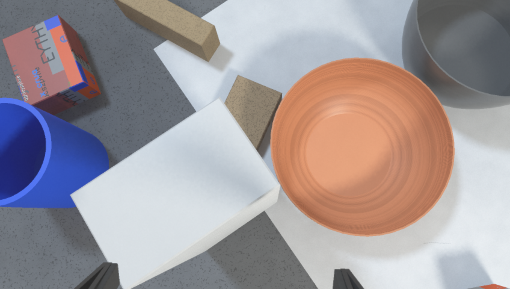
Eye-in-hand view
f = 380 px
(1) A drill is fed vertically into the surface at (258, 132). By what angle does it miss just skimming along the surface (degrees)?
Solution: roughly 89 degrees
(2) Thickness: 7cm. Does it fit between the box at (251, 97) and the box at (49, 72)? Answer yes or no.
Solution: yes
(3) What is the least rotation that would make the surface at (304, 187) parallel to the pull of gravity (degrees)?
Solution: roughly 48 degrees
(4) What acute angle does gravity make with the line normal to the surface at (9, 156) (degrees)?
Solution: roughly 89 degrees
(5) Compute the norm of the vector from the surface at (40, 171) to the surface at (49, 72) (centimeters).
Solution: roughly 12cm
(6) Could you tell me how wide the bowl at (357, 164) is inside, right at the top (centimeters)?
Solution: roughly 14cm
